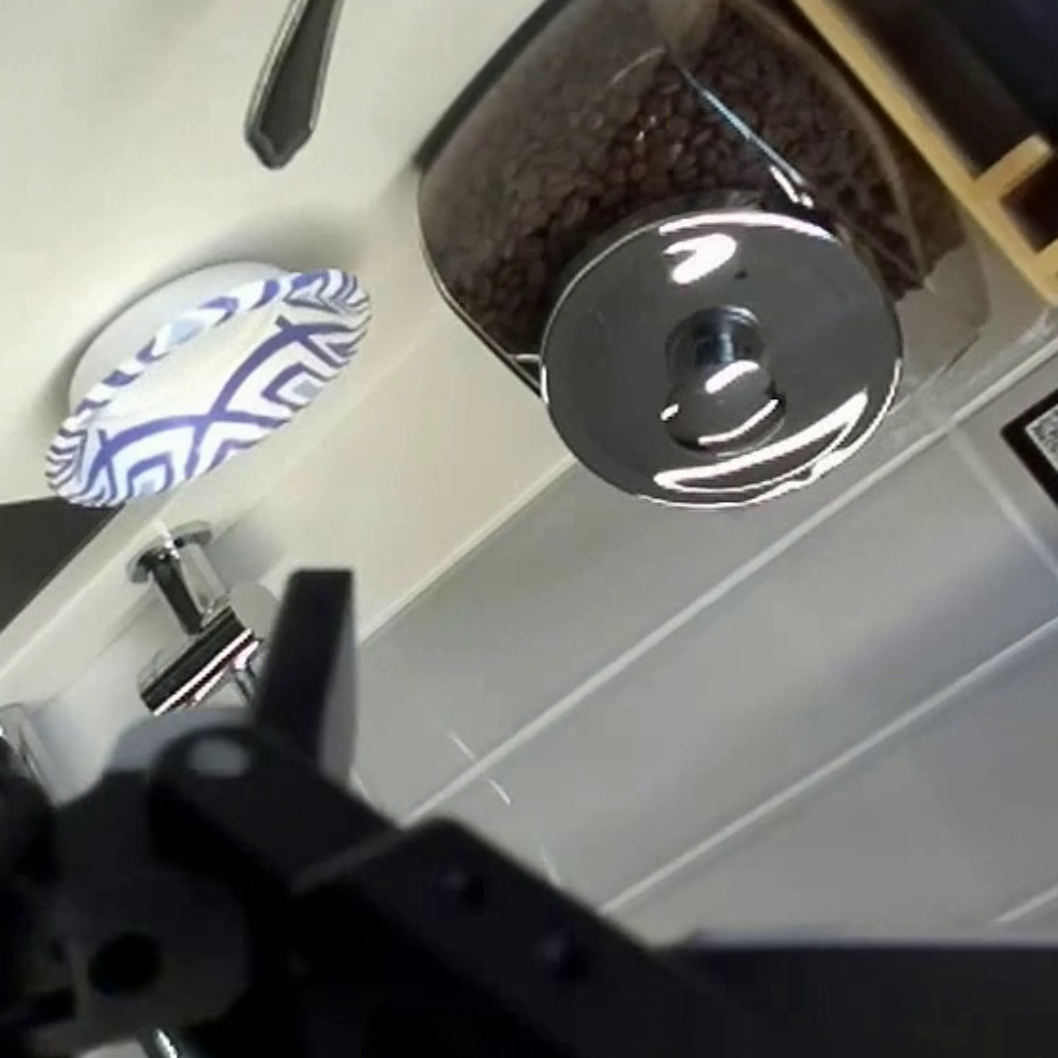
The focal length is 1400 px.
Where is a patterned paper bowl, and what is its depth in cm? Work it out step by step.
Location: (229, 349)
Endpoints: (48, 458), (357, 281)
Size in the image = √((357 − 48)² + (458 − 281)²) = 356 px
Actual size ≈ 14.0 cm
Distance from the camera = focal length × actual size / size in the image = 1400 × 14.0 / 356 = 55.1 cm
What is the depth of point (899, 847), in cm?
70.1
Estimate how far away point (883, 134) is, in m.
0.525
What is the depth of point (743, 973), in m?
0.091
